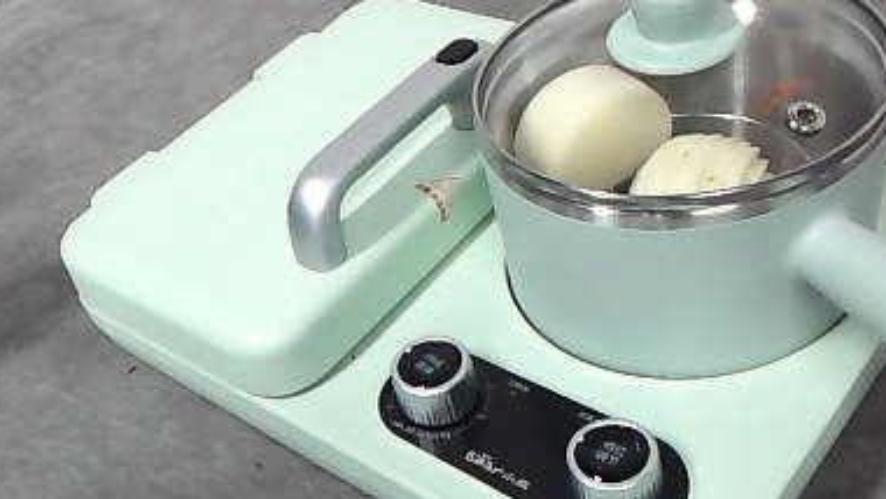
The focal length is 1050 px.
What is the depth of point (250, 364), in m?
0.436
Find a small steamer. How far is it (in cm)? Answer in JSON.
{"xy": [702, 278], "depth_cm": 37.1}
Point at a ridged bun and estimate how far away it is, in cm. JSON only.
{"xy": [705, 164], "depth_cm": 39.9}
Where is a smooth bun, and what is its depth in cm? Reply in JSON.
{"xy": [591, 124], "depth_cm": 43.0}
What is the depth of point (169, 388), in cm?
54.4
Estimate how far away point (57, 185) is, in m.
0.701
